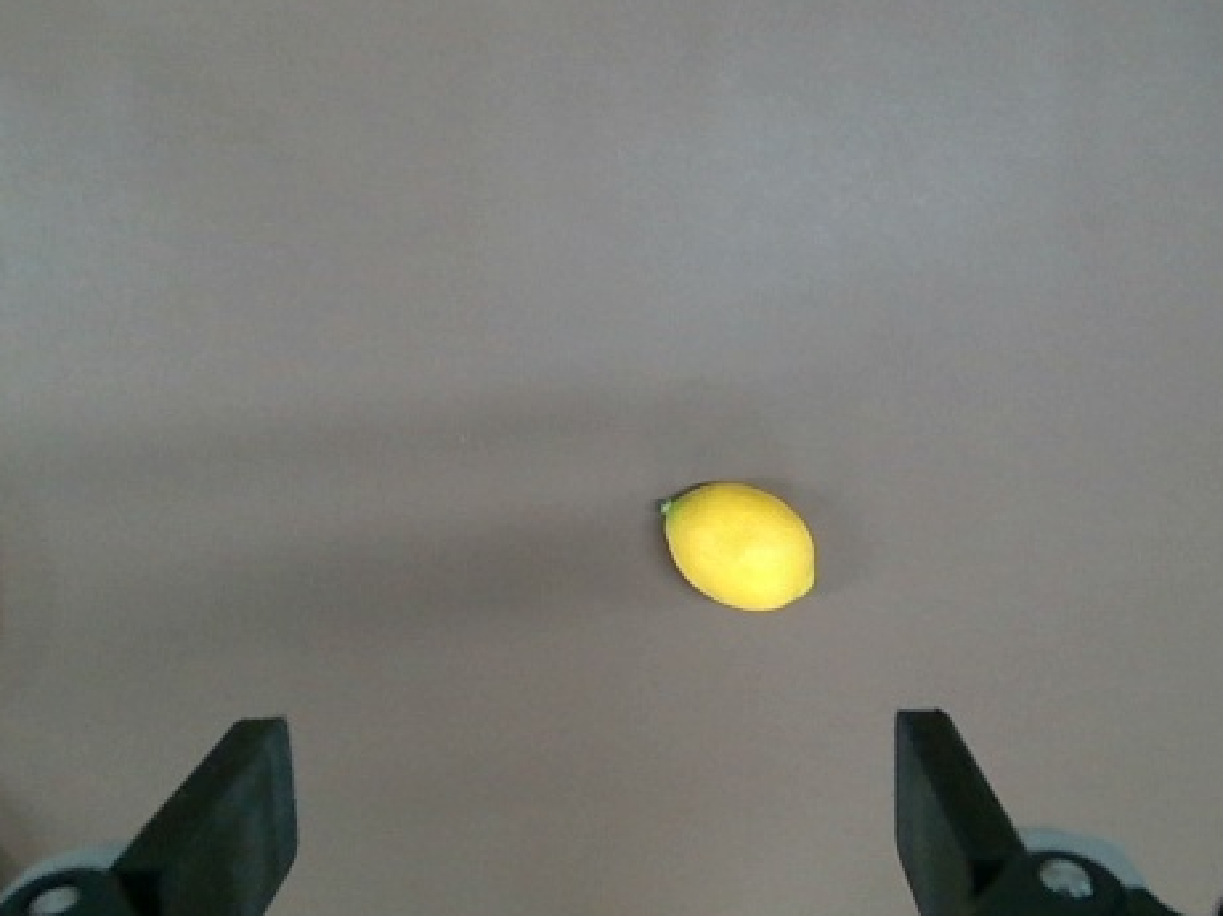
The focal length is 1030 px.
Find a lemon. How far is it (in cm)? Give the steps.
Position in the image: (744, 550)
Edge pixels: (669, 546), (813, 546)
Size in pixels = 813 - 669 = 144 px
Real size ≈ 7.8 cm
Distance = focal length · real size / size in pixels = 1030 · 7.8 / 144 = 55.8 cm
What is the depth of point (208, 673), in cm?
61.5
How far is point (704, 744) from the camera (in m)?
0.613
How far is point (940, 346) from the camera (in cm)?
59.1
